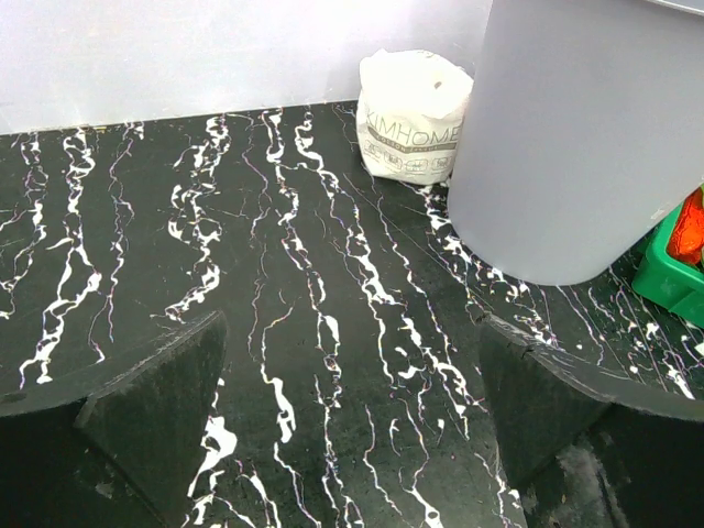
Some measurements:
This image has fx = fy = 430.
Input: The light-grey trash bin at (x=583, y=140) would end up on which side, left or right, if the picture were turned through 360°?
Output: right
Input: Which border of the frame, right or left, lies furthest from the light-grey trash bin at (x=583, y=140)?
Output: left
Input: In which direction, left or right, would the green basket at (x=666, y=281) travel across the frame if it were brought toward the middle?
Output: left
